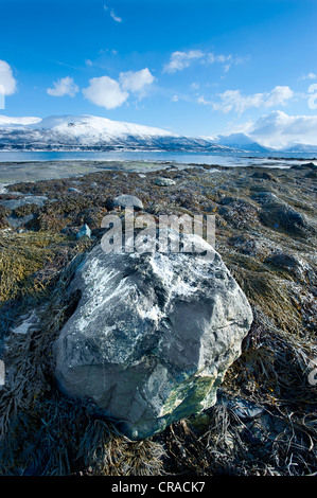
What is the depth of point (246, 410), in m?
1.85
